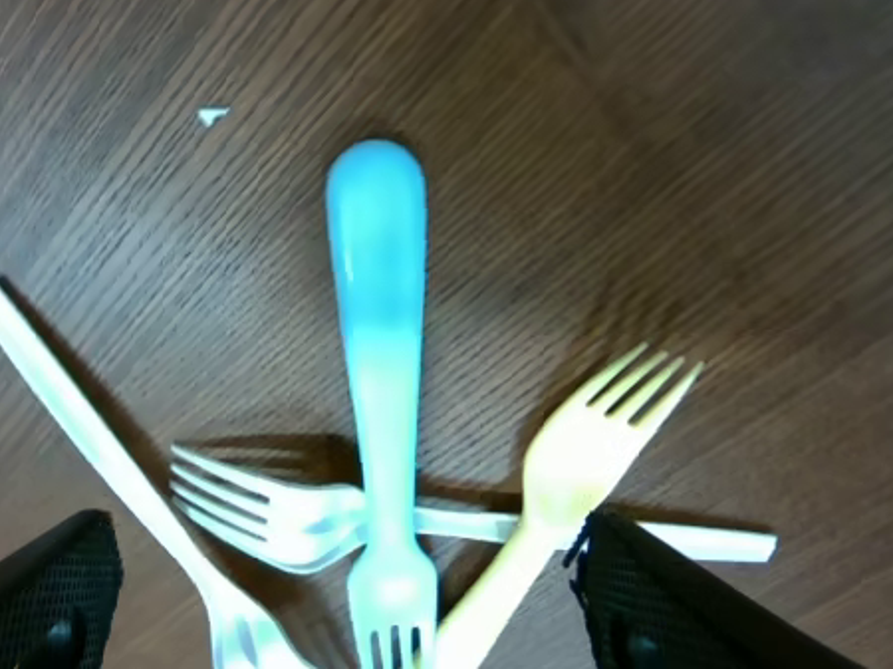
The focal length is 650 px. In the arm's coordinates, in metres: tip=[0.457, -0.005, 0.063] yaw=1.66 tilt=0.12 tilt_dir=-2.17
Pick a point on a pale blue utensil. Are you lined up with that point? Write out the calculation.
Pale blue utensil: pixel (378, 312)
Going straight down, the gripper lands at: (375, 360)
Offset right in the image ~ 0.000 m
Offset up in the image ~ 0.012 m
Image right, in the arm's axes = (cos(yaw), sin(yaw)) = (cos(1.66), sin(1.66)) = (-0.089, 0.996)
Image up, in the arm's axes = (-sin(yaw), cos(yaw)) = (-0.996, -0.089)
Move = offset right * image right + offset up * image up = 0.000 * (-0.089, 0.996) + 0.012 * (-0.996, -0.089) = (-0.012, -0.001) m
New position = tip + move = (0.457, -0.005) + (-0.012, -0.001) = (0.445, -0.006) m
Length of the move = sqrt((-0.012)**2 + (-0.001)**2) = 0.012 m
Lined up (within 0.02 m)? 0.012 < 0.02, so yes
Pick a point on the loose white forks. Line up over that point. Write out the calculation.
Loose white forks: pixel (256, 511)
Going straight down, the gripper lands at: (375, 360)
Offset right in the image ~ -0.030 m
Offset up in the image ~ -0.044 m
Image right, in the arm's axes = (cos(yaw), sin(yaw)) = (cos(1.66), sin(1.66)) = (-0.089, 0.996)
Image up, in the arm's axes = (-sin(yaw), cos(yaw)) = (-0.996, -0.089)
Move = offset right * image right + offset up * image up = -0.030 * (-0.089, 0.996) + (-0.044) * (-0.996, -0.089) = (0.046, -0.026) m
New position = tip + move = (0.457, -0.005) + (0.046, -0.026) = (0.503, -0.031) m
Length of the move = sqrt(0.046**2 + (-0.026)**2) = 0.053 m
Already lined up (within 0.02 m)? 0.053 >= 0.02, so no
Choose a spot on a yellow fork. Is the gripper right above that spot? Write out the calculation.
Yellow fork: pixel (602, 441)
Going straight down, the gripper lands at: (375, 360)
Offset right in the image ~ 0.056 m
Offset up in the image ~ -0.021 m
Image right, in the arm's axes = (cos(yaw), sin(yaw)) = (cos(1.66), sin(1.66)) = (-0.089, 0.996)
Image up, in the arm's axes = (-sin(yaw), cos(yaw)) = (-0.996, -0.089)
Move = offset right * image right + offset up * image up = 0.056 * (-0.089, 0.996) + (-0.021) * (-0.996, -0.089) = (0.016, 0.058) m
New position = tip + move = (0.457, -0.005) + (0.016, 0.058) = (0.473, 0.053) m
Length of the move = sqrt(0.016**2 + 0.058**2) = 0.060 m
Lined up (within 0.02 m)? 0.060 >= 0.02, so no
